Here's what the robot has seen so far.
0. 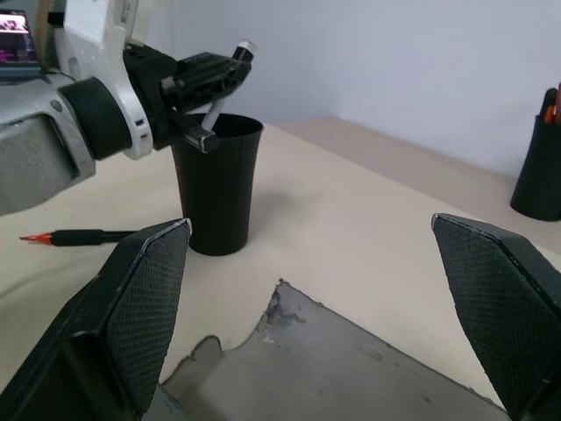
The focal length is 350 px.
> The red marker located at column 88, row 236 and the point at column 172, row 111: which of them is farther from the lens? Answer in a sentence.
The farther one is the red marker located at column 88, row 236.
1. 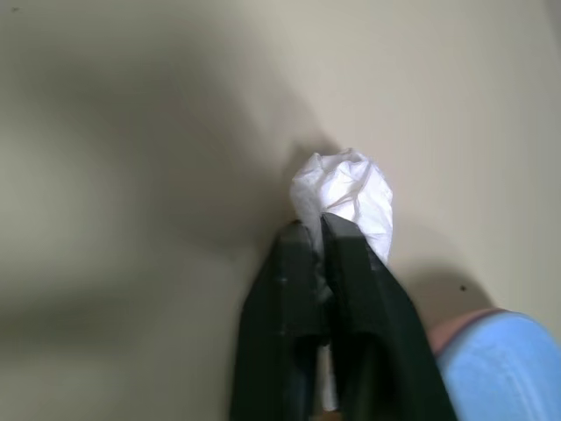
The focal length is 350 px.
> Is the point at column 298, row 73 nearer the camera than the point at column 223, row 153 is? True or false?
false
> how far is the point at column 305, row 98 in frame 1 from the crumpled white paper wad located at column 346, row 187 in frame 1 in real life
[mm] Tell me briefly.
Roughly 46 millimetres.
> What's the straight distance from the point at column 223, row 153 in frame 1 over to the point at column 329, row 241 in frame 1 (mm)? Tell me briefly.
Close to 47 millimetres.
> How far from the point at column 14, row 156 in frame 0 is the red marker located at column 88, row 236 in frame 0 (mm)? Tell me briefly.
They're about 164 millimetres apart.
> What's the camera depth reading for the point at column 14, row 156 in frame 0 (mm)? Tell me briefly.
174 millimetres.
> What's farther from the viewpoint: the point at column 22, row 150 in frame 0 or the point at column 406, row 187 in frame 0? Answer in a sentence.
The point at column 406, row 187 in frame 0 is more distant.
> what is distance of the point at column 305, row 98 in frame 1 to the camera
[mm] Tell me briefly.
Approximately 134 millimetres.
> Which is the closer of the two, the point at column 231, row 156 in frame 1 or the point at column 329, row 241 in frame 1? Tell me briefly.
That's the point at column 329, row 241 in frame 1.
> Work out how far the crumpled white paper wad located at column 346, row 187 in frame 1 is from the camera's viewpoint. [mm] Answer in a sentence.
The camera is 108 millimetres from the crumpled white paper wad located at column 346, row 187 in frame 1.
